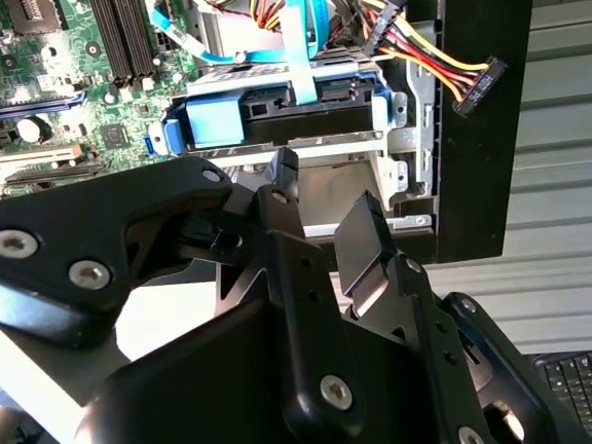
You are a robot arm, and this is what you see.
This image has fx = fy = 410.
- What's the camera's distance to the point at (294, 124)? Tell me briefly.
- It's about 20.8 centimeters away.
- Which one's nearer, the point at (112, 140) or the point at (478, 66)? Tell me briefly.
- The point at (478, 66) is nearer.
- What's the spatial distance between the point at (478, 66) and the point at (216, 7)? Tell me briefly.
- Best guess: 21.6 centimeters.
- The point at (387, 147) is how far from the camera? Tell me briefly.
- That's 21.1 centimeters.
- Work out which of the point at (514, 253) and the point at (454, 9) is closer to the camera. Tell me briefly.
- Looks like the point at (454, 9).
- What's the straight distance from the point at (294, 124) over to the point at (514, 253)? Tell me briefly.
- Just about 31.7 centimeters.
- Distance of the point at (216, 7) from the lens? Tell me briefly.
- The camera is 30.1 centimeters from the point at (216, 7).
